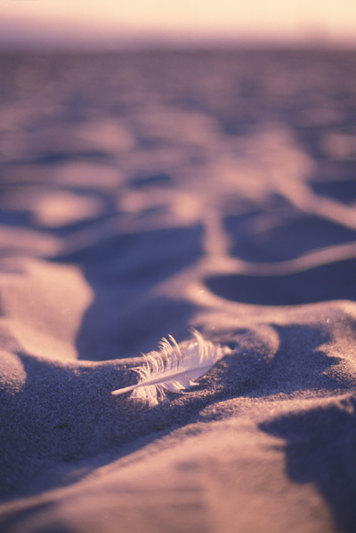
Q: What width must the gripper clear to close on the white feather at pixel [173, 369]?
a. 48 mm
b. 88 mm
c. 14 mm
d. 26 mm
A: d
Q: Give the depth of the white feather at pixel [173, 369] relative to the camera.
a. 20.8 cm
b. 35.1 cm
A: a
